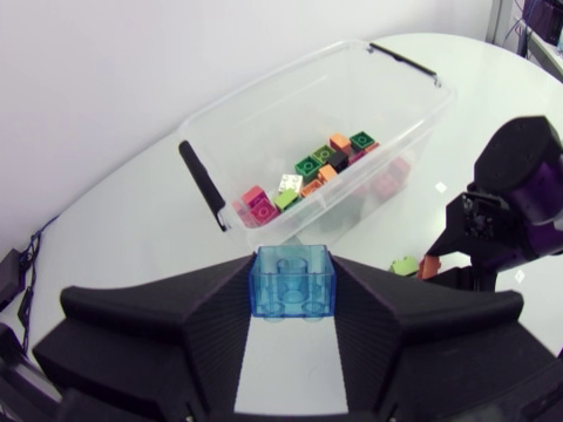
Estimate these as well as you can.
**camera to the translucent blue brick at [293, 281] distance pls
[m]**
0.093

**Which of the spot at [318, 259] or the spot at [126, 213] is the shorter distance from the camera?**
spot at [318, 259]

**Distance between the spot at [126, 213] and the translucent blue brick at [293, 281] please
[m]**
0.502

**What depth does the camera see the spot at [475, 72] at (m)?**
0.485

